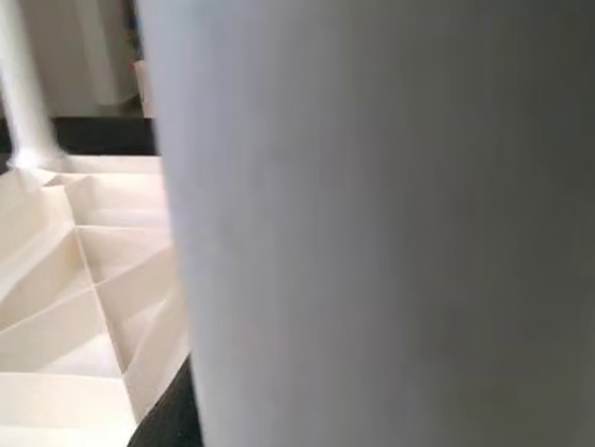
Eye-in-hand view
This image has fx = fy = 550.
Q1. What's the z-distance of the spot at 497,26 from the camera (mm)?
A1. Roughly 45 mm.

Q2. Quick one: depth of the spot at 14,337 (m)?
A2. That's 0.32 m.

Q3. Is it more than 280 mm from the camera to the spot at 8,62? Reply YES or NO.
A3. YES

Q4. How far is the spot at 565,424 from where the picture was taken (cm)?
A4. 6 cm from the camera.

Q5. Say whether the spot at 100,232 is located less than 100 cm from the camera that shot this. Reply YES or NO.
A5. YES

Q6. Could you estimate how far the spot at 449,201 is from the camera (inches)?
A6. That's 2 in.

